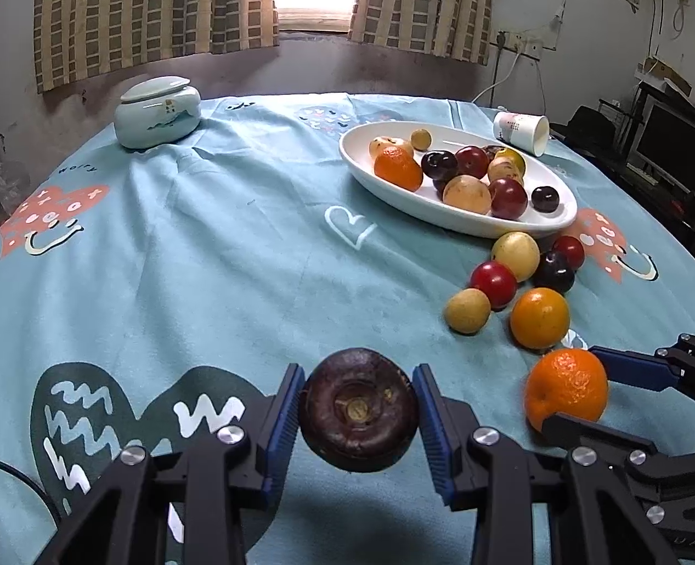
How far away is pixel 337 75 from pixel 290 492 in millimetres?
1137

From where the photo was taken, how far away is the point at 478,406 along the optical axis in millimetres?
156

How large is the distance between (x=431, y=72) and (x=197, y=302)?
3.778 feet

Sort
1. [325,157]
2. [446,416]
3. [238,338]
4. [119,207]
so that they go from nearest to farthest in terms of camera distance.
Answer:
[446,416], [238,338], [119,207], [325,157]

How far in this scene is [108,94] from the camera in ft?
2.614

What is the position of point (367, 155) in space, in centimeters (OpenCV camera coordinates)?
(2.2, -13.8, 34.8)

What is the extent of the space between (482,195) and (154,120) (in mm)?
407

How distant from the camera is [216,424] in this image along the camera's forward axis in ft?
0.450

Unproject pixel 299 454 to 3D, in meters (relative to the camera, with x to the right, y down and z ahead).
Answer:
(-0.021, 0.075, 0.132)

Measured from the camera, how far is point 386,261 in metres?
0.227

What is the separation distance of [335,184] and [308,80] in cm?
86.0

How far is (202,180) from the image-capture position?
0.304m

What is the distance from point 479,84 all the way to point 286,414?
1.305 metres

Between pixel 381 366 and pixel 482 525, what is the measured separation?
6.5 centimetres

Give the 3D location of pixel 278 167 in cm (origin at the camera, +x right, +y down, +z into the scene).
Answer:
(-6.9, -11.6, 32.1)

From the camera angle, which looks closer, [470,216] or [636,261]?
[470,216]

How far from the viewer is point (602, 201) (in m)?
0.360

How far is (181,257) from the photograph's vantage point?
219 mm

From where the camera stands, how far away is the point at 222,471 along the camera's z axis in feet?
0.207

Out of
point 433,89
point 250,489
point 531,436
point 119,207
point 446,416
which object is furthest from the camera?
point 433,89

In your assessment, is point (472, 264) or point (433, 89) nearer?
point (472, 264)

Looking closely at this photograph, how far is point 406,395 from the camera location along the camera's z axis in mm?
104

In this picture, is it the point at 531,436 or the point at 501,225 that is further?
the point at 501,225
